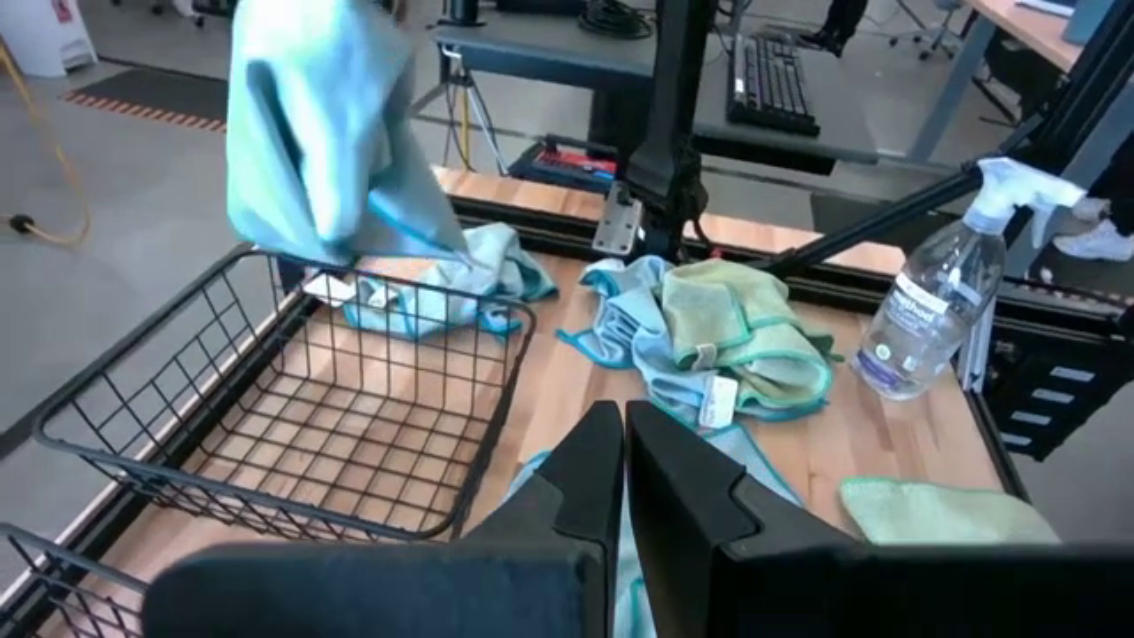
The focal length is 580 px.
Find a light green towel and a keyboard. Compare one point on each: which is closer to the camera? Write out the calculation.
Light green towel: at (904, 513), depth ≈ 46.3 cm
Keyboard: at (769, 100), depth ≈ 101.0 cm
Compare the depths: 46.3 < 101.0
Answer: light green towel
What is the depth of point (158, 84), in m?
3.24
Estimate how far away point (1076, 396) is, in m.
0.72
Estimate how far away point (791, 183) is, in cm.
282.8
